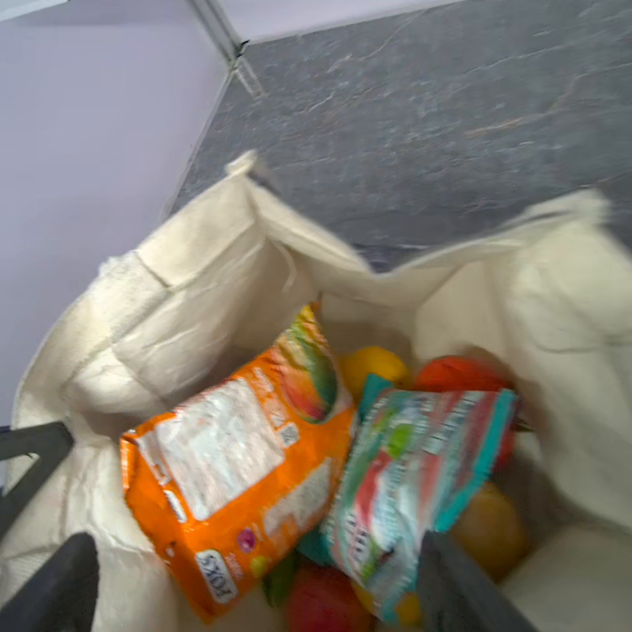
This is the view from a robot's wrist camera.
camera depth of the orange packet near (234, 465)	26.5 cm
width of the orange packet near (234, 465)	14.4 cm
